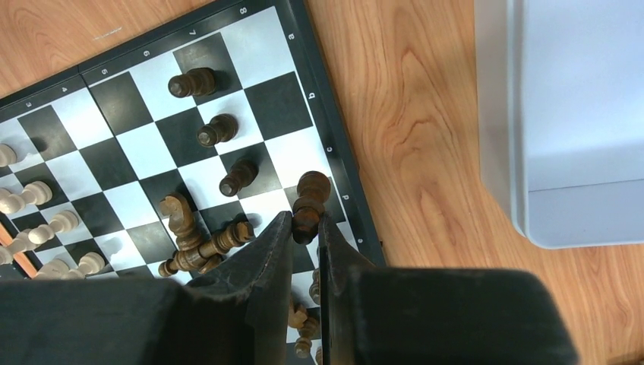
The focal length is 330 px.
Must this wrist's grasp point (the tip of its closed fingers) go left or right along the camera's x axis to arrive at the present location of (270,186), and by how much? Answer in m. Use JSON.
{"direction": "left", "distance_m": 0.024}

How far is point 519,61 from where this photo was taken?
120 millimetres

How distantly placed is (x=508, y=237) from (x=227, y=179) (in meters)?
0.180

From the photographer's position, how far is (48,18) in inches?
7.95

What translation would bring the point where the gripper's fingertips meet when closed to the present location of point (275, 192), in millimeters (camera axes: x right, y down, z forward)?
(-21, -11, 56)

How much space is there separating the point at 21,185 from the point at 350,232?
24.2 cm

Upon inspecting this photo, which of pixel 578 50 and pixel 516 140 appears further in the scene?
pixel 578 50

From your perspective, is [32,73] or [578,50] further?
[32,73]

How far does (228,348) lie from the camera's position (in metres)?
0.056

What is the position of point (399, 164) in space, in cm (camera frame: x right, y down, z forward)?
(5.0, -1.0, 20.3)

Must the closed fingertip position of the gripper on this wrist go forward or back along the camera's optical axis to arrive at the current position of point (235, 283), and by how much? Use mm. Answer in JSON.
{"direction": "back", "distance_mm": 79}

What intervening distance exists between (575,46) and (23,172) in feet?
1.161

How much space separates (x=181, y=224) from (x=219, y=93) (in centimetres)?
8.7

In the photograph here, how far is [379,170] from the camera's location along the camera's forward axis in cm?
20.6

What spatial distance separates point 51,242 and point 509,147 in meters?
0.321

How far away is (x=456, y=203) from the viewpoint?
20.7 centimetres

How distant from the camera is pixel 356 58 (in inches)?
7.18

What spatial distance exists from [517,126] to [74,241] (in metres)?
0.302

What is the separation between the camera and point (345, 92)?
191mm

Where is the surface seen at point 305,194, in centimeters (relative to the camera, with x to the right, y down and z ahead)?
(-0.6, 0.6, 15.4)

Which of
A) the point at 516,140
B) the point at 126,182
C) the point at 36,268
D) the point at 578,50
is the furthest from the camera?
the point at 36,268

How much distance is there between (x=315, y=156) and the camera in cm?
19.2

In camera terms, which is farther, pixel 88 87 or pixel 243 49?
pixel 88 87

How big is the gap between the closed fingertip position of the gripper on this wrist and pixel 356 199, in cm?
5.7

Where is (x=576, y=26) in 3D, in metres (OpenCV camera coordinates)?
(0.126, -0.075, 0.159)

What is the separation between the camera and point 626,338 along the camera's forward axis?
225mm

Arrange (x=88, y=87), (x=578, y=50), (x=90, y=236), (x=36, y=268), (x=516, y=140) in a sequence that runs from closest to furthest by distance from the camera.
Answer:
(x=516, y=140) → (x=578, y=50) → (x=88, y=87) → (x=90, y=236) → (x=36, y=268)
